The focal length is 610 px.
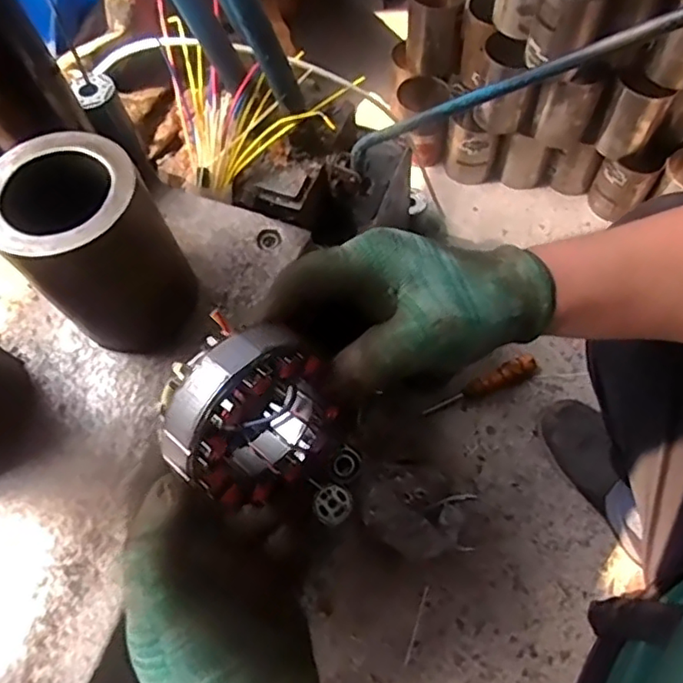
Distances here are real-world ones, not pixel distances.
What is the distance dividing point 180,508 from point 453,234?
817 mm

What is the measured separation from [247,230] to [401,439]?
43.9 cm

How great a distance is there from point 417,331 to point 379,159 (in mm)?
540

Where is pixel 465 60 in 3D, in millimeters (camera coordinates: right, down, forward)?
(204, -465, 955)

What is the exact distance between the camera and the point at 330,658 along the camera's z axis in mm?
771

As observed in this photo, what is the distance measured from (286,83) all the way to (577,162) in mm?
582

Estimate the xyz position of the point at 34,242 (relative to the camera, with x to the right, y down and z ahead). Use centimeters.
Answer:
(-16.7, -5.6, 35.2)

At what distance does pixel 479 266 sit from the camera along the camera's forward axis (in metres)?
0.32

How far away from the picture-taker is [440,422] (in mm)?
873

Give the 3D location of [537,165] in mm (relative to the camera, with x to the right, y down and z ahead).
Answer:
(330, -297, 975)

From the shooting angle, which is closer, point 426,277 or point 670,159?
point 426,277

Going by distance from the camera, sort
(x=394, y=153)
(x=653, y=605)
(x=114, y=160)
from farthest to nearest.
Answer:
(x=394, y=153)
(x=653, y=605)
(x=114, y=160)

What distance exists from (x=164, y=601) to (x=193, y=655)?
0.02 meters

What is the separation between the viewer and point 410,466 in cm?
83.7

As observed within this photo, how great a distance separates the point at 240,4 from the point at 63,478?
38.5 cm

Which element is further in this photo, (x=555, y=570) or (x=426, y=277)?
(x=555, y=570)

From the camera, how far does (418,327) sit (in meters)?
0.29

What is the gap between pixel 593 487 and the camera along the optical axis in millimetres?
771

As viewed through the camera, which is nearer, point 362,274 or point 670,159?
point 362,274

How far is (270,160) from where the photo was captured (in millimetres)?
634

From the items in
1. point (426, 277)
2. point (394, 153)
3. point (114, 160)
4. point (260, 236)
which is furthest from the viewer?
point (394, 153)

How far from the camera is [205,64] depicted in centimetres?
59.6

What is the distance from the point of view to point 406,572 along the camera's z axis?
2.628ft
